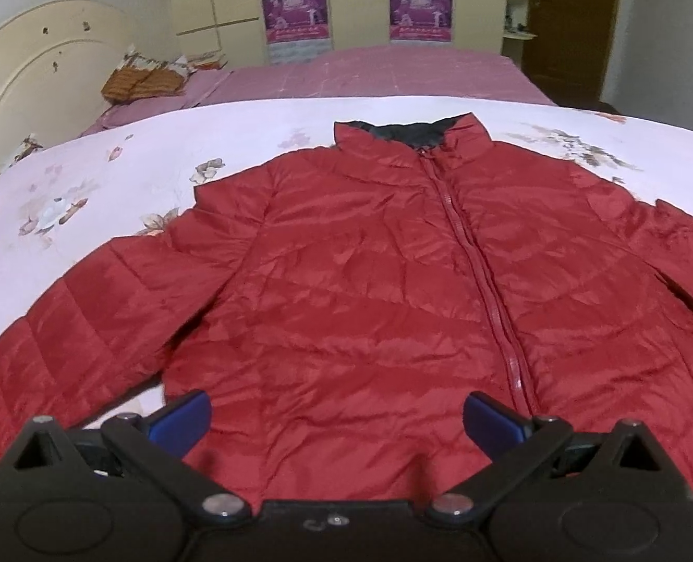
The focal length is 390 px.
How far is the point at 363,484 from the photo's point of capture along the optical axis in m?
0.173

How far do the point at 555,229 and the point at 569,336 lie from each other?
0.407ft

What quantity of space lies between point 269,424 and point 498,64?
6.040ft

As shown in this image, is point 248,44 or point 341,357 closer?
point 341,357

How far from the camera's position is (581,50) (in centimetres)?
224.2

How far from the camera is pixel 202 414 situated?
123 millimetres

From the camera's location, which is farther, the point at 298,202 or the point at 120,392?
the point at 298,202

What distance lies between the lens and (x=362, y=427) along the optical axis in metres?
0.195

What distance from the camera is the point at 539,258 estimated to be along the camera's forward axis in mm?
289

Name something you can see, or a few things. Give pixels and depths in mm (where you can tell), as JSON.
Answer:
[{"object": "white floral sheet", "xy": [88, 194], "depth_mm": 413}, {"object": "red quilted jacket", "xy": [374, 282], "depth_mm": 271}, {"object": "cream headboard", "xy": [9, 94]}, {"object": "pink bedspread", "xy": [374, 70], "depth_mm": 1413}]

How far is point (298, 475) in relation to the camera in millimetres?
179

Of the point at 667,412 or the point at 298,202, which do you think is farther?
the point at 298,202

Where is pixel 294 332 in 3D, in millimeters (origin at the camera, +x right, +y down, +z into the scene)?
(-33, 32, 242)

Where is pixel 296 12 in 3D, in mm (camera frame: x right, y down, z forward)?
(-284, -1562, 1864)

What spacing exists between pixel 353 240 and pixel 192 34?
7.772 feet

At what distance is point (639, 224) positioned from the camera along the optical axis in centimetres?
32.1

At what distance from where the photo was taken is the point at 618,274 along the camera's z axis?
277mm

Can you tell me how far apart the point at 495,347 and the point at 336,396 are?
0.343 ft
